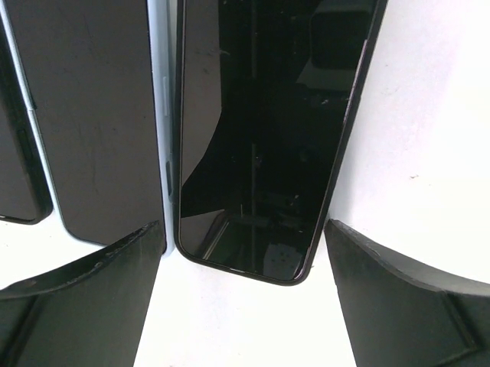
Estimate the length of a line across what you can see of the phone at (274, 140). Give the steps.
Real size ≈ 7.7 cm
Opposite edges: (174, 137), (346, 143)
Apparent size = sqrt((346 - 174)^2 + (143 - 137)^2) = 172 px
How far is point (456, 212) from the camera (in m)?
0.134
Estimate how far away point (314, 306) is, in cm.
17.7
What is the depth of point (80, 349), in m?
0.077
